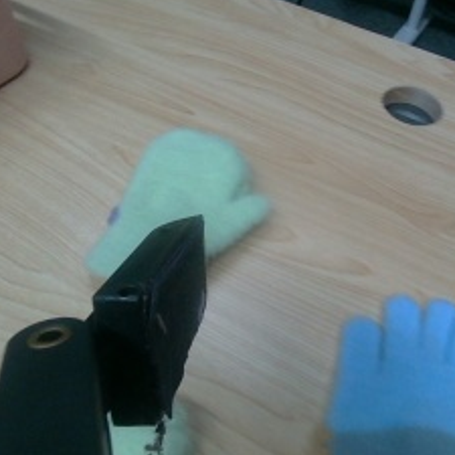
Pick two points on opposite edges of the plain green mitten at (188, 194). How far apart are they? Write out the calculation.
Physical size ≈ 10.6 cm
Edges: (87, 262), (244, 158)
Size in the image = √((244 − 87)² + (262 − 158)²) = 188 px
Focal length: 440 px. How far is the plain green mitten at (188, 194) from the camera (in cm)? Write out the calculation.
Distance = focal length × physical size ÷ size in the image = 440 × 10.6 ÷ 188 = 24.8 cm
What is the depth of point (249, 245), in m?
0.262
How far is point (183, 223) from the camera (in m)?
0.095
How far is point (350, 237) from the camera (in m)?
0.272
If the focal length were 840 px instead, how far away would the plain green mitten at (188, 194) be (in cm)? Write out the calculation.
Distance = focal length × physical size ÷ size in the image = 840 × 10.6 ÷ 188 = 47.4 cm
